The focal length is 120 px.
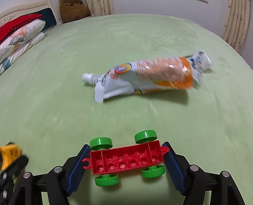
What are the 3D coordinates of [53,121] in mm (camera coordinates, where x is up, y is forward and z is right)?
(-25, 147, -105)

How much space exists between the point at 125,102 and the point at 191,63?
14.3cm

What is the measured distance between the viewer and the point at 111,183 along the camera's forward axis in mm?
75

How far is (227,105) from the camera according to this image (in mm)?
140

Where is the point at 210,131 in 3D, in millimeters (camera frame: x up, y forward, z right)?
(-32, 117, 104)

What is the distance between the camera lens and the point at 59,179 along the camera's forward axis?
0.058 metres

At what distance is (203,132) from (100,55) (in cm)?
27.2

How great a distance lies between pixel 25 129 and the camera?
0.463 feet

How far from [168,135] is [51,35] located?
4.164 feet

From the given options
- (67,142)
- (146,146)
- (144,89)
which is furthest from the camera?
(144,89)

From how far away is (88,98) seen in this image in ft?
0.564

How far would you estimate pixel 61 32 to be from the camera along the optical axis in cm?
76.7

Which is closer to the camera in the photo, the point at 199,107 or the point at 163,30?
the point at 199,107

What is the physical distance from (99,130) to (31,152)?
0.345 feet

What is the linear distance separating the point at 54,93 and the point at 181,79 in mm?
207

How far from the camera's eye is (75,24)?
3.067ft

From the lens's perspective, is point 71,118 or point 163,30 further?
point 163,30

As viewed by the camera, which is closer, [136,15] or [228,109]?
[228,109]

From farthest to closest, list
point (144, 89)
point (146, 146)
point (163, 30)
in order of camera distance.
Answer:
point (163, 30) > point (144, 89) > point (146, 146)

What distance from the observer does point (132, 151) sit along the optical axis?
0.311ft

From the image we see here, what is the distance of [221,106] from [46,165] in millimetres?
253

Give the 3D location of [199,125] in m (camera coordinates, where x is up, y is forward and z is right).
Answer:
(-0.026, 0.124, 0.090)

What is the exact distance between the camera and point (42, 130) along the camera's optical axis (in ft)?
0.451
